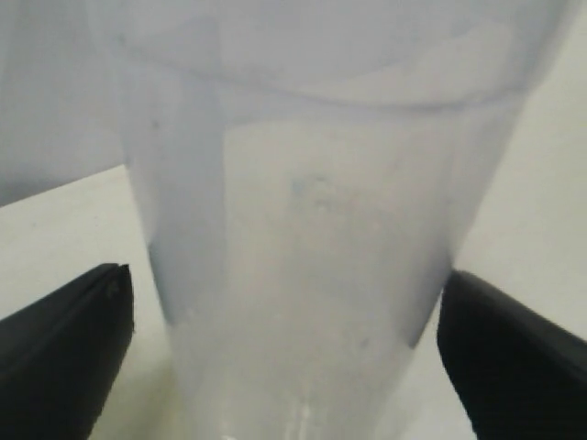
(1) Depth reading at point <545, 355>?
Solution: 0.076m
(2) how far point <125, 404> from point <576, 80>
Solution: 0.430m
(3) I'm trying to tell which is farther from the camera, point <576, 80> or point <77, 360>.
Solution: point <576, 80>
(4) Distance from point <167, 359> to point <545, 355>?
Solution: 0.127m
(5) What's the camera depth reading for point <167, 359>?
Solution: 0.164m
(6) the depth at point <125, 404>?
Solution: 0.150m
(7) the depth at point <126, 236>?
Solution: 0.214m
